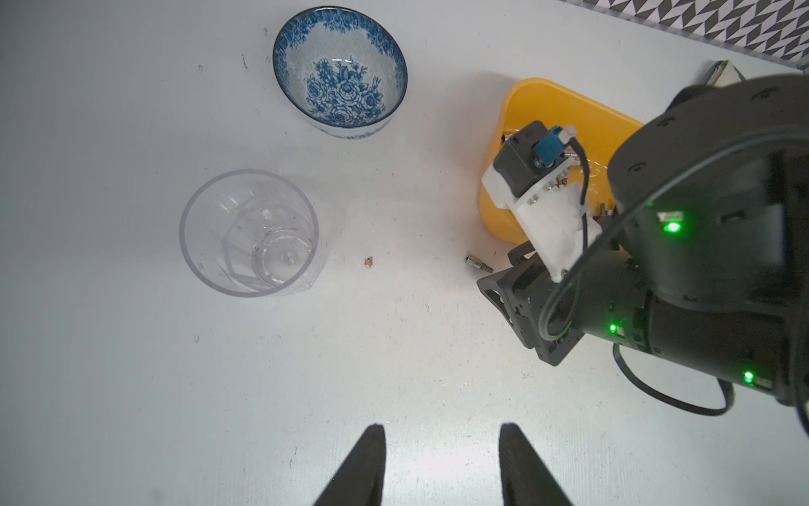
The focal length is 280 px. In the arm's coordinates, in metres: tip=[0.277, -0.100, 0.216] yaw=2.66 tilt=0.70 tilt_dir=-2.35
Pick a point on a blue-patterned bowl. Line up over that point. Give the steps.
Blue-patterned bowl: pixel (338, 60)
Where the gripper would land: (371, 357)
Offset right in the image: about -0.044 m
Offset up in the image: about 0.287 m
Image right, in the arm's axes = (cos(yaw), sin(yaw)) = (cos(2.66), sin(2.66)) = (-0.886, 0.463)
Image up, in the arm's axes = (-sin(yaw), cos(yaw)) = (-0.463, -0.886)
Move = offset right * image right + offset up * image up = -0.044 * (-0.886, 0.463) + 0.287 * (-0.463, -0.886) = (-0.094, -0.275) m
Goal = tip + move = (0.277, -0.100) + (-0.094, -0.275) = (0.183, -0.375) m
Length of the move = sqrt((-0.094)^2 + (-0.275)^2) = 0.291 m
Lined up to begin with (within 0.02 m)? 0.291 >= 0.02, so no
